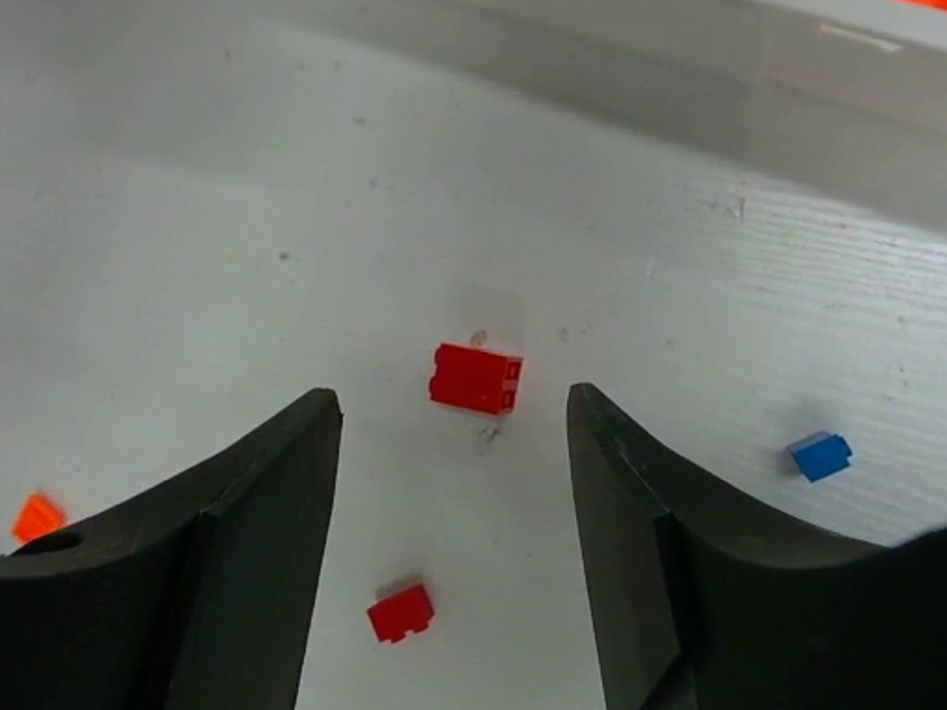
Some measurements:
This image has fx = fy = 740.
Query: If this image were displayed normally, would the small blue brick at pixel column 821, row 455 show up on the left or right half?
Result: right
Query: Going straight to the small blue brick at pixel column 821, row 455 from the small orange brick at pixel column 39, row 516, does the wrist move toward the image's left or right side?
Result: right
Query: For a person standing where the camera is and facing the same way, which hand, left or right, is nearer to the small orange brick at pixel column 39, row 516?
Result: left
